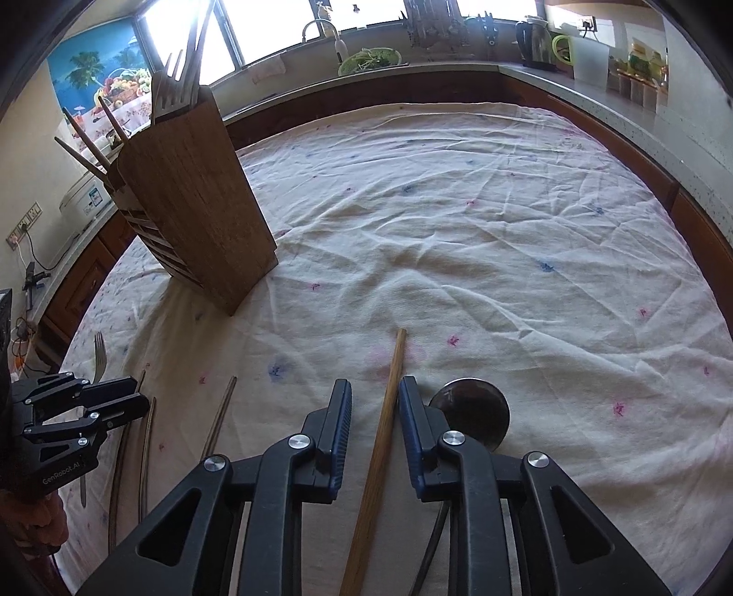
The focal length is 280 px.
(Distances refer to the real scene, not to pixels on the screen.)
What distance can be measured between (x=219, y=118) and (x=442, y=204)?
0.17 meters

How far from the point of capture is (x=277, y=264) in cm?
20.5

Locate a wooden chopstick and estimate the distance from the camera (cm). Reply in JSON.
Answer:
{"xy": [382, 439], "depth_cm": 11.3}

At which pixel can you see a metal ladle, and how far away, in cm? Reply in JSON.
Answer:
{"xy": [472, 412], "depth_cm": 10.0}

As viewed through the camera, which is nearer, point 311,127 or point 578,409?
point 578,409

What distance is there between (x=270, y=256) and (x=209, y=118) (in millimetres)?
113

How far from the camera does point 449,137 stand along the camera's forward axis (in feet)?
0.95

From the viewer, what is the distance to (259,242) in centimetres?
18.6

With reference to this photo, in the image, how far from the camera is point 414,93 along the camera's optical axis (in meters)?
0.83

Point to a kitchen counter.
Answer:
(595, 92)

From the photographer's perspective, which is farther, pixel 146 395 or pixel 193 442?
pixel 146 395

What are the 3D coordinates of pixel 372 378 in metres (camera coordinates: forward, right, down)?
(0.134, 0.000, 0.031)

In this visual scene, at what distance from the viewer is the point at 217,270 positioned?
164mm

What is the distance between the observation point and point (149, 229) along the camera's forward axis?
5.58 inches

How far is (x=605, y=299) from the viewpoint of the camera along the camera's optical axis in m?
0.12

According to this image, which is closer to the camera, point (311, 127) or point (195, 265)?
point (195, 265)

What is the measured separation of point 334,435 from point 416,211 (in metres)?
0.18

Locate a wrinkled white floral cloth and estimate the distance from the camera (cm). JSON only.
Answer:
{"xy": [504, 238], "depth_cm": 16.9}

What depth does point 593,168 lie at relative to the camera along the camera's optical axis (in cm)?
20.3

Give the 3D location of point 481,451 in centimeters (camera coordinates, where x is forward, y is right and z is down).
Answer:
(7.0, 3.1, 3.9)

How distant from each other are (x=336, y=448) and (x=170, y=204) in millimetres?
150
